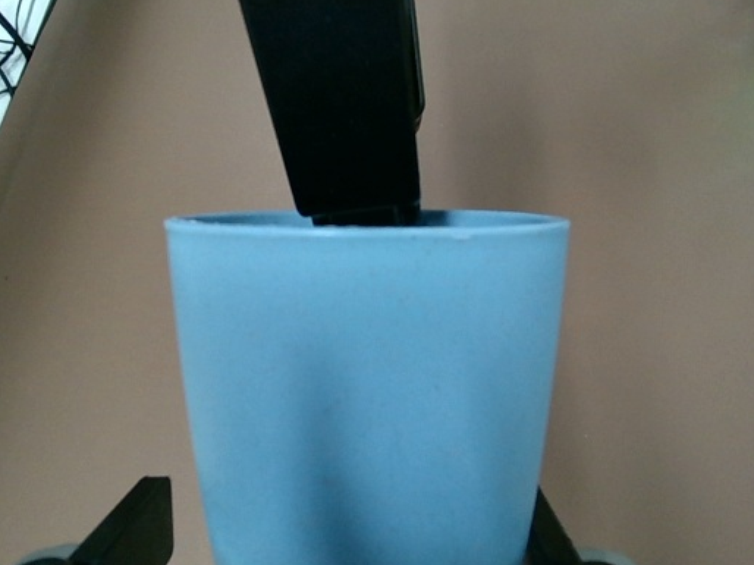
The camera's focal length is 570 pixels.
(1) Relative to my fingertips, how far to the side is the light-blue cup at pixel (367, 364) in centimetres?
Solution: 0.9 cm right
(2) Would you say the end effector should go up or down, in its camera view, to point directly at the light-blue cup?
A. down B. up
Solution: B
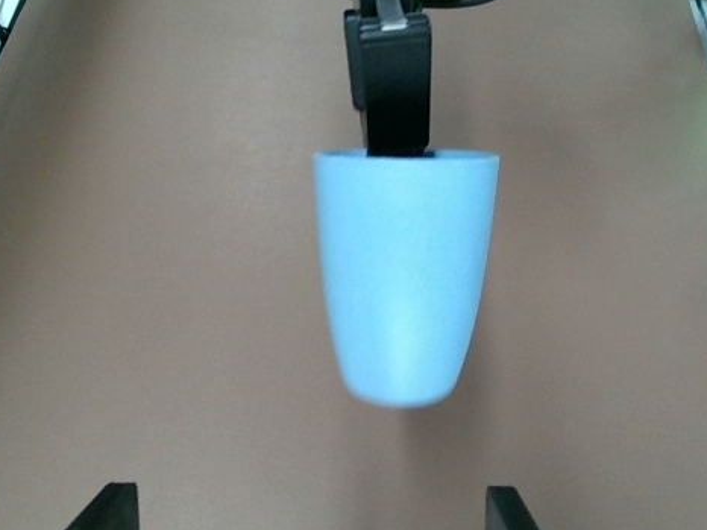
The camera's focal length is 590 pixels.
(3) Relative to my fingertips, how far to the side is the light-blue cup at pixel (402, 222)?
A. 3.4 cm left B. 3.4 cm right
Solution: B
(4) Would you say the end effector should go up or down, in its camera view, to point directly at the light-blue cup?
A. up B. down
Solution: A
